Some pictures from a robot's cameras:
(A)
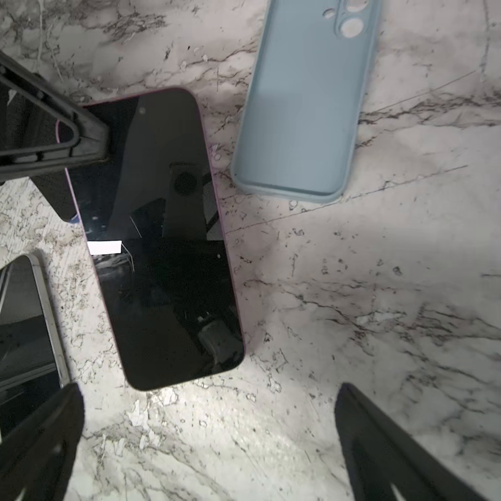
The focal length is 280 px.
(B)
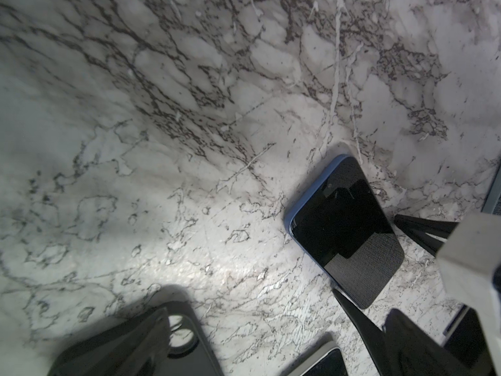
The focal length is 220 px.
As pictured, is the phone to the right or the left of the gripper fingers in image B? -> right
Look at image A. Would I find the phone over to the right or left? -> left
